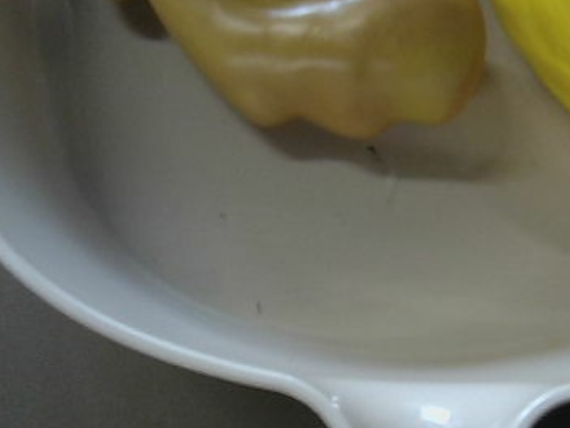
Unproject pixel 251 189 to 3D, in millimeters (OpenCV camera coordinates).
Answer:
(-9, -6, 204)

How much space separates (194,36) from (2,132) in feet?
0.163

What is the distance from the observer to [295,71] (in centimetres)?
18.1

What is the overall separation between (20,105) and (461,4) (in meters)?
0.109

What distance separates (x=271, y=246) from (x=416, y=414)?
2.99 inches

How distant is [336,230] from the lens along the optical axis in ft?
0.658

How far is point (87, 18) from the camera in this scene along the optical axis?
0.218m

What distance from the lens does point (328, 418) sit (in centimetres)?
13.8

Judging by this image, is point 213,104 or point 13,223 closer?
point 13,223

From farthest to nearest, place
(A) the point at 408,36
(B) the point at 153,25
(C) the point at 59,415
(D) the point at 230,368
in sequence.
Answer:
(B) the point at 153,25 → (C) the point at 59,415 → (A) the point at 408,36 → (D) the point at 230,368

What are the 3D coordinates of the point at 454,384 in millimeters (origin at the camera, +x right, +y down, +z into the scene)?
(33, 33, 143)

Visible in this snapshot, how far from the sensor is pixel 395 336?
190mm

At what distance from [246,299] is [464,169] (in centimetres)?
6.7

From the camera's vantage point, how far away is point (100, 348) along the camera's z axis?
0.655 feet

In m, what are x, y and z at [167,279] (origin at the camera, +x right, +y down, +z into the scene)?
(-0.030, 0.017, 0.198)

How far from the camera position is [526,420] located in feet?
0.439

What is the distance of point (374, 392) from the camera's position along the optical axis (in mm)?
140

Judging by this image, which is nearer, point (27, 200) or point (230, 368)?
point (230, 368)

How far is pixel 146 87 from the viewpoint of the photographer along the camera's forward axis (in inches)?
8.33

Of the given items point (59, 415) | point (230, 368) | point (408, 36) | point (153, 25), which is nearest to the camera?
point (230, 368)

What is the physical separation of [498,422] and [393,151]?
8.9cm

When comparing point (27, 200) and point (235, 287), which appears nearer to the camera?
point (27, 200)

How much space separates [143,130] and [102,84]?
0.017m
